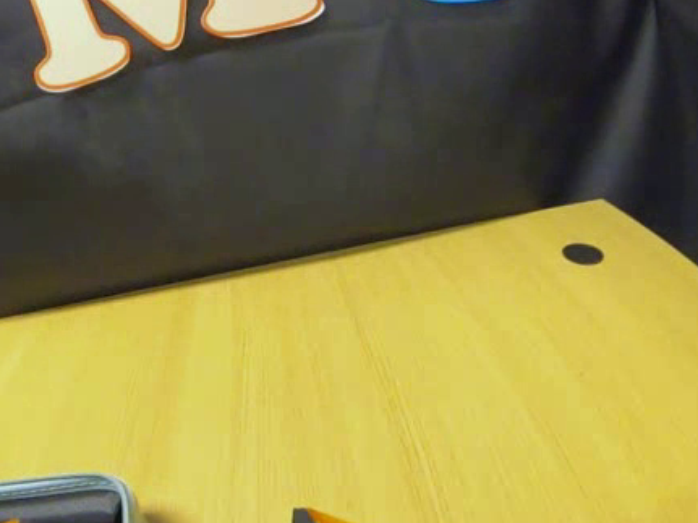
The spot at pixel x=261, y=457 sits 16.5 in from the camera.
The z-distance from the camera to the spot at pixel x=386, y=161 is 27.6 in.
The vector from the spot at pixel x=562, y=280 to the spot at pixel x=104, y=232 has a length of 24.1 in.
